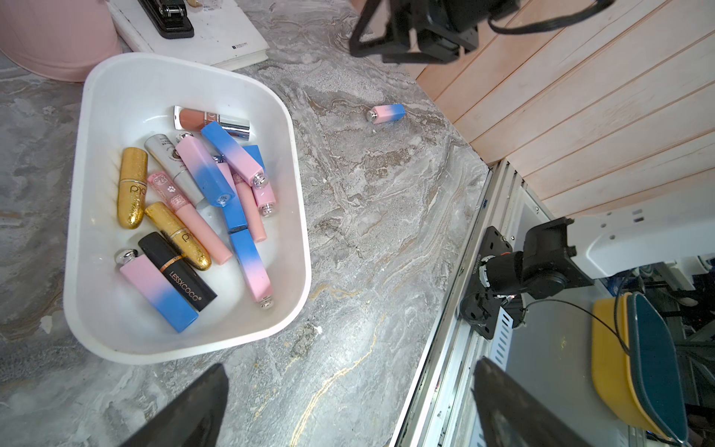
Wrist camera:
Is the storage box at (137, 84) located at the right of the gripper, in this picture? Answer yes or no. no
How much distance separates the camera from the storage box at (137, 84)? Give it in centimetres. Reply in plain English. The camera is 22.9 cm from the storage box at (137, 84).
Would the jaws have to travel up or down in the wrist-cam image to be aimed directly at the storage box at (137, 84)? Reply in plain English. Should be up.
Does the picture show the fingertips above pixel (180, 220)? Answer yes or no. No.
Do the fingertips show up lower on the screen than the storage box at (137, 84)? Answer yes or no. Yes.
